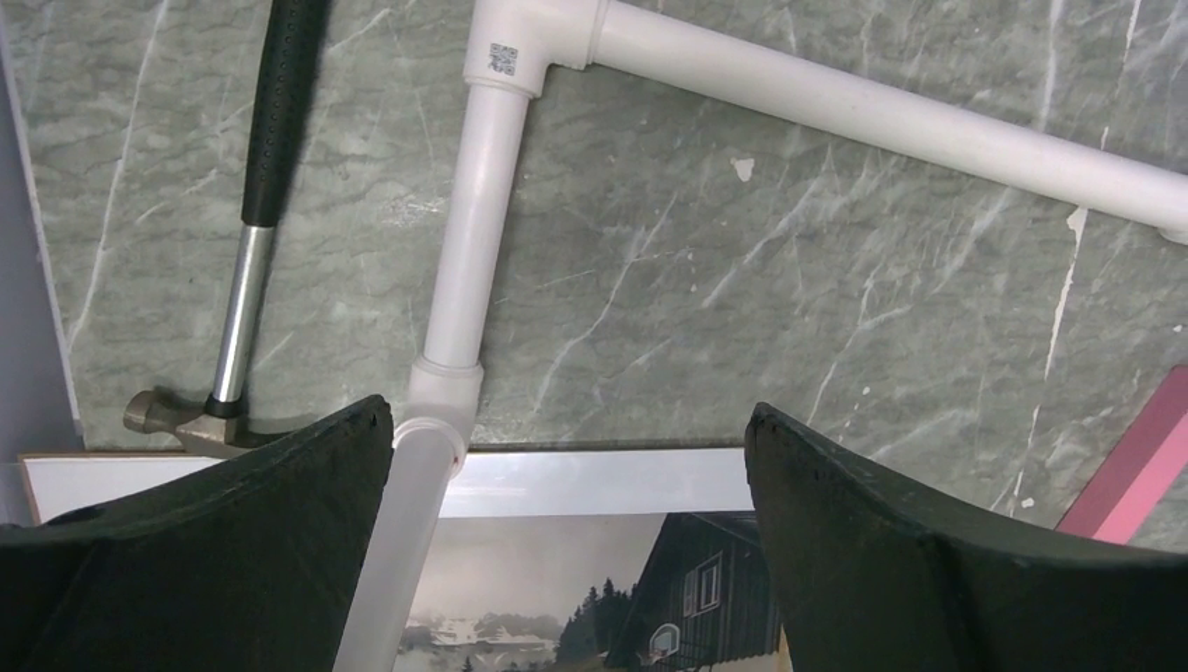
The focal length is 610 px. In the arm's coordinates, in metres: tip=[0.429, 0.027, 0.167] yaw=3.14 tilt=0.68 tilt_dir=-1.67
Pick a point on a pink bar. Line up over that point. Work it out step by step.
Pink bar: at (1136, 475)
Going straight down, the gripper lands at: (557, 310)
Offset right in the image ≈ 0.313 m
Offset up in the image ≈ -0.089 m
Image right, in the arm's axes = (cos(yaw), sin(yaw)) = (cos(3.14), sin(3.14)) = (-1.000, 0.002)
Image up, in the arm's axes = (-sin(yaw), cos(yaw)) = (-0.002, -1.000)
Move = offset right × image right + offset up × image up = 0.313 × (-1.000, 0.002) + (-0.089) × (-0.002, -1.000) = (-0.313, 0.090) m
New position = tip + move = (0.429, 0.027) + (-0.313, 0.090) = (0.116, 0.117) m
Length of the move = √((-0.313)² + 0.090²) = 0.326 m
Already lined up (within 0.02 m)? 0.326 ≥ 0.02, so no
